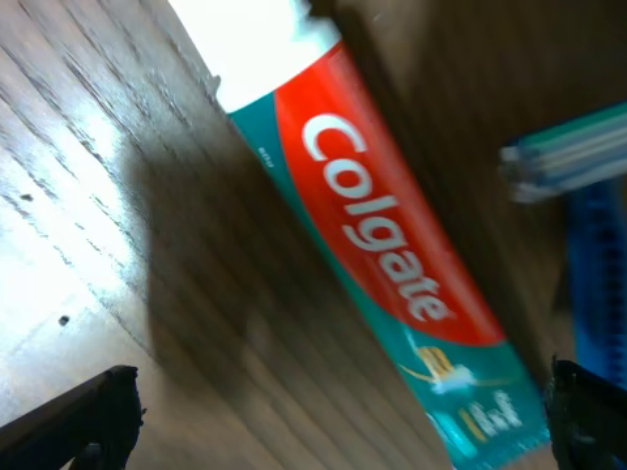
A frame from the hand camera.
**Can you measure the spot at pixel x=459, y=120 to the spot at pixel x=191, y=172 (millimeters)? A rough figure will do.**
55

**I'd like the distance from the camera to the spot at pixel x=494, y=340. Give it in millimeters. A rough figure will do.**
95

**From the camera, how far is the spot at pixel x=564, y=206 (millimeters)? A rough figure will do.**
93

